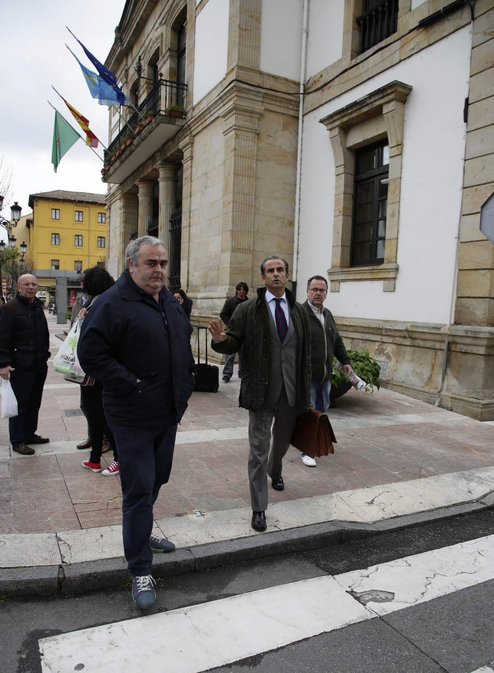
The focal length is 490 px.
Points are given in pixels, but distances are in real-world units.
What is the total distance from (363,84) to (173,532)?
30.8ft

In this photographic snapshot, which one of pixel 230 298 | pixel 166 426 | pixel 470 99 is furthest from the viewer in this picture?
pixel 230 298

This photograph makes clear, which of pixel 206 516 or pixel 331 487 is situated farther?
pixel 331 487

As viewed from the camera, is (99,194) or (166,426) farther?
(99,194)

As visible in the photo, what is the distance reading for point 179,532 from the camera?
3.47 metres

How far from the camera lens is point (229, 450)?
5.44 metres

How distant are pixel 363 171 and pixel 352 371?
6.44m

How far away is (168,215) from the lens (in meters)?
15.9

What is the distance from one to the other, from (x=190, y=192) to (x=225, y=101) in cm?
278

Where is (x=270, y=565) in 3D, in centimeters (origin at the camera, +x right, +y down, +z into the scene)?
(16, 154, 329)

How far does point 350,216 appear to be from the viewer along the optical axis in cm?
1032

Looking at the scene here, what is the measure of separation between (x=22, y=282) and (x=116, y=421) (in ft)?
9.51

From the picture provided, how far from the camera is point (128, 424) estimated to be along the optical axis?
2742mm

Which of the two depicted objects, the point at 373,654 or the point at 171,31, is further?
the point at 171,31

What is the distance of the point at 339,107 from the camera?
34.1 ft

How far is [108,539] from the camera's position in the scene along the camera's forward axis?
331cm

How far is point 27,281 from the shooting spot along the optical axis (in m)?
5.03

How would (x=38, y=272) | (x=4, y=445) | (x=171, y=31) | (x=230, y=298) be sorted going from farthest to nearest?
(x=38, y=272), (x=171, y=31), (x=230, y=298), (x=4, y=445)

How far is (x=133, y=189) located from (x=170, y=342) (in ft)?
62.9

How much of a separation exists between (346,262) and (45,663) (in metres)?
9.19

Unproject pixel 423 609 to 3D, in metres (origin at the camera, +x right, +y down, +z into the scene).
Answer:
(1.01, 1.55, 2.79)

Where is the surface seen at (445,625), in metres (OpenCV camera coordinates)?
(1.07, 1.56, 2.64)

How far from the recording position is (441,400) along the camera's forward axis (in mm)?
7879
